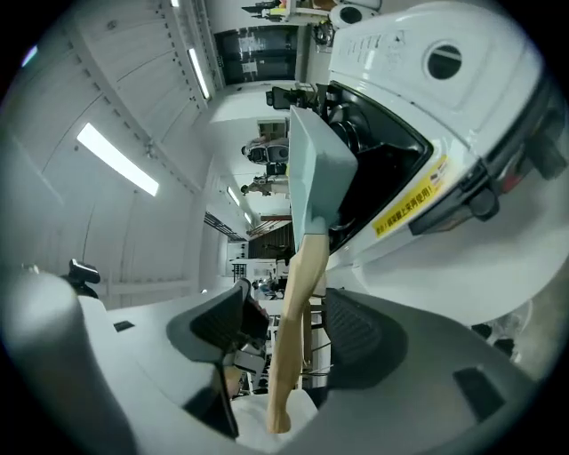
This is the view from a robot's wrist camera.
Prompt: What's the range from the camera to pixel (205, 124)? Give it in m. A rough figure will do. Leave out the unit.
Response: 2.2

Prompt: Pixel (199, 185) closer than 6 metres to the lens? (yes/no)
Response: yes

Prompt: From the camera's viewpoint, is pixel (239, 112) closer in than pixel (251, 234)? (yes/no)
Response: yes

